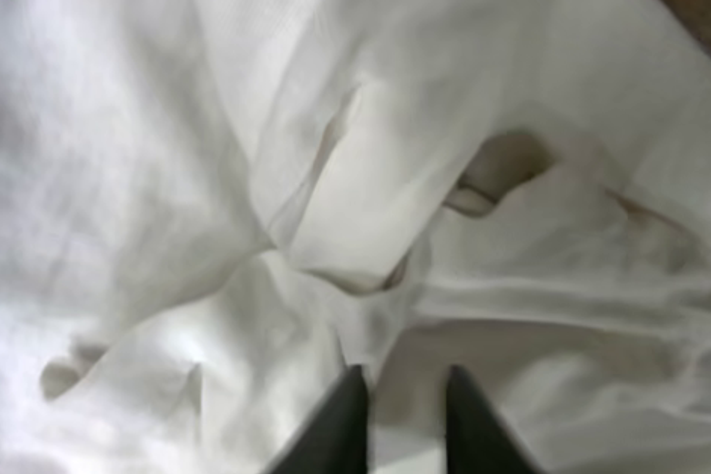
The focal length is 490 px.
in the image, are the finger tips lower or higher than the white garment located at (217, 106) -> lower
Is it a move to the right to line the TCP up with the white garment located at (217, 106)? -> nope
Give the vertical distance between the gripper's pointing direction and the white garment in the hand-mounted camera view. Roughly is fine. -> 5 cm up
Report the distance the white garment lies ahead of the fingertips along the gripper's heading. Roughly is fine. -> 3 cm
